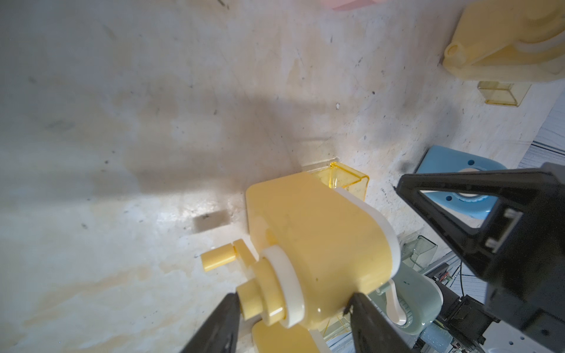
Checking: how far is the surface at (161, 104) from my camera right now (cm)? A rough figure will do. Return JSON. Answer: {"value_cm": 9}
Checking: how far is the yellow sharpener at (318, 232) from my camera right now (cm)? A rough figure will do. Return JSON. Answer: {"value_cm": 10}
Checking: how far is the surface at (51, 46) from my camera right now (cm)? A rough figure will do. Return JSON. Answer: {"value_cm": 7}
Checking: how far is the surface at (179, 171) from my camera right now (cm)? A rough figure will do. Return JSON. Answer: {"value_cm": 11}
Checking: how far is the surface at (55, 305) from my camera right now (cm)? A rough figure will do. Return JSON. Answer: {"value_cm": 11}
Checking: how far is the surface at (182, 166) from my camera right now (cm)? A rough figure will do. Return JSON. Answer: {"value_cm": 11}
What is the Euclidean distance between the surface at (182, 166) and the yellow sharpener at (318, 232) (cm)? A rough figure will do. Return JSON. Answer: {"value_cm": 8}
